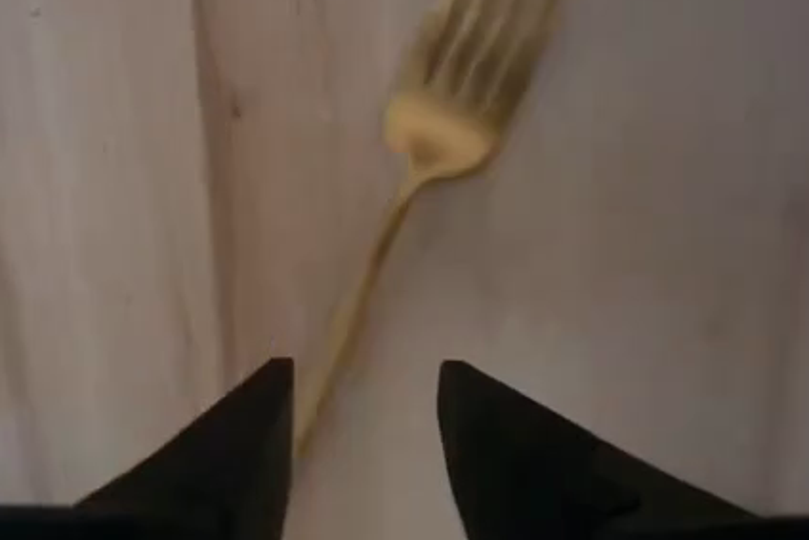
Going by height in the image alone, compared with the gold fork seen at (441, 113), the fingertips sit lower.
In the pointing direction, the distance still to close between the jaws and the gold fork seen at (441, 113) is 5.0 centimeters.
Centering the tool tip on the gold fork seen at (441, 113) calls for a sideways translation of 1.7 centimeters right.
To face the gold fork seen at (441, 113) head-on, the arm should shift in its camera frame up.
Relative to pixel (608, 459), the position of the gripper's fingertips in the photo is higher.
